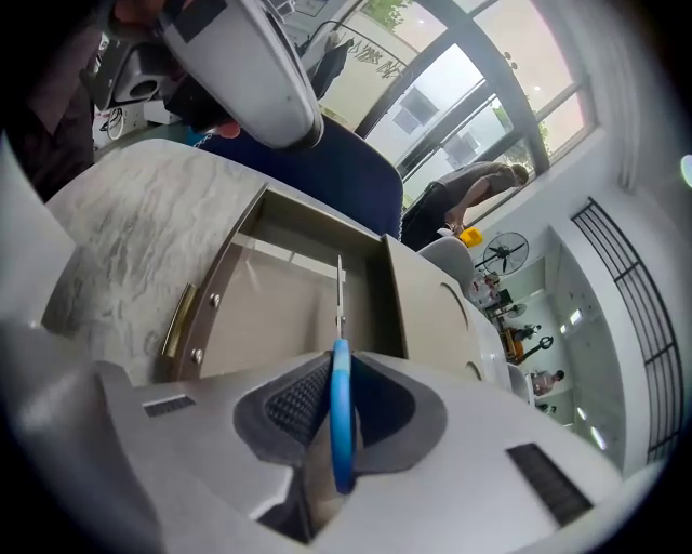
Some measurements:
The point at (427, 167) — depth?
1. 110 inches
2. 75 inches
3. 51 inches
4. 35 inches
2. 75 inches
depth of the point at (377, 192)
1. 4 inches
2. 7 inches
3. 10 inches
4. 3 inches
3. 10 inches
i need the depth for the point at (420, 266)
1. 7 inches
2. 16 inches
1. 7 inches
Need depth of the point at (375, 143) from the camera.
1. 69 inches
2. 217 inches
3. 122 inches
4. 383 inches
1. 69 inches
Distance of the point at (390, 147) from the lens?
1. 32 inches
2. 70 inches
3. 47 inches
2. 70 inches
Please tell me the depth of the point at (412, 276) as seen from the camera.
1. 5 inches
2. 6 inches
3. 9 inches
4. 13 inches
2. 6 inches
